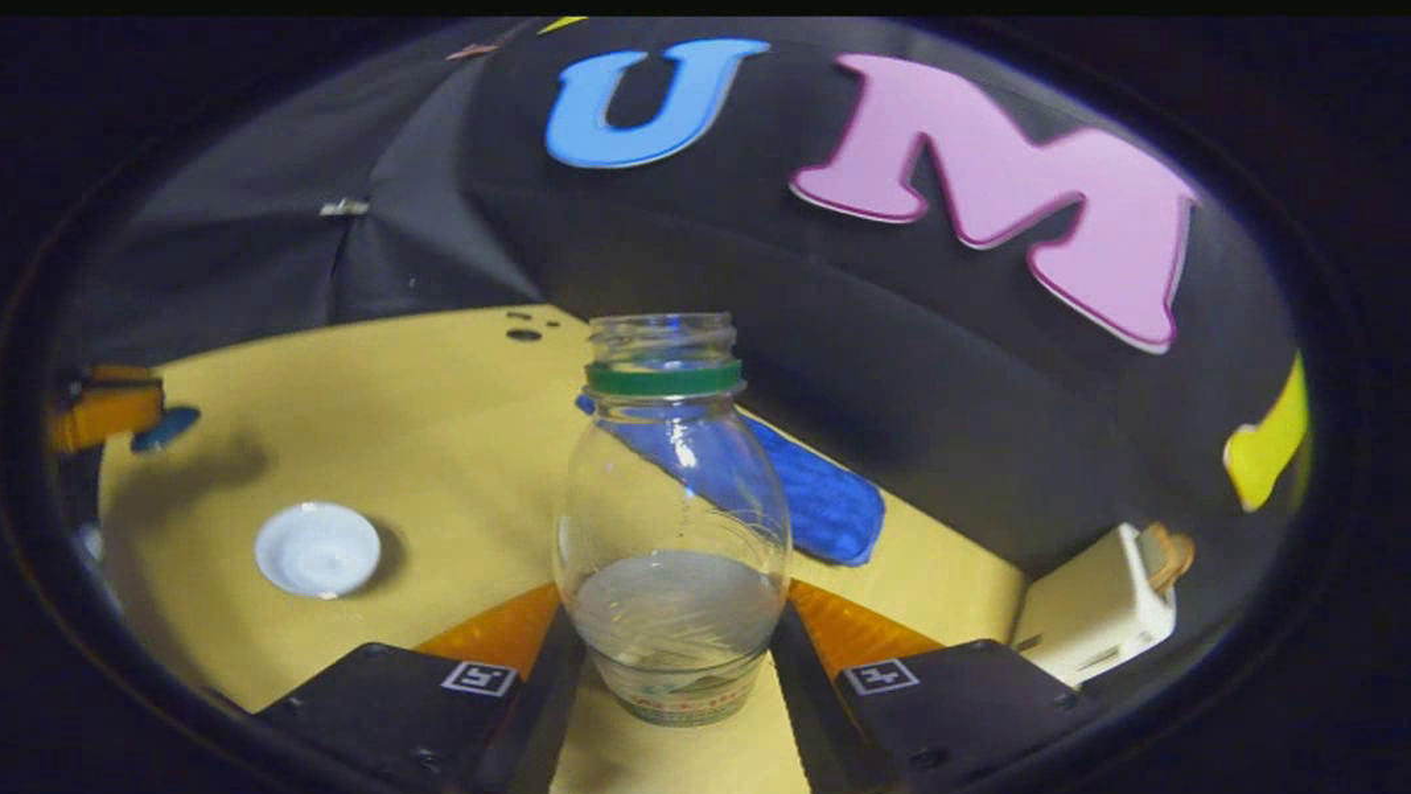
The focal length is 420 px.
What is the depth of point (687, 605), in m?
0.093
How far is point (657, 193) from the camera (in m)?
0.421
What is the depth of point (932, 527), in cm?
41.0
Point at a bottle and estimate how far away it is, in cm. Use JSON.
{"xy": [670, 555], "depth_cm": 9.0}
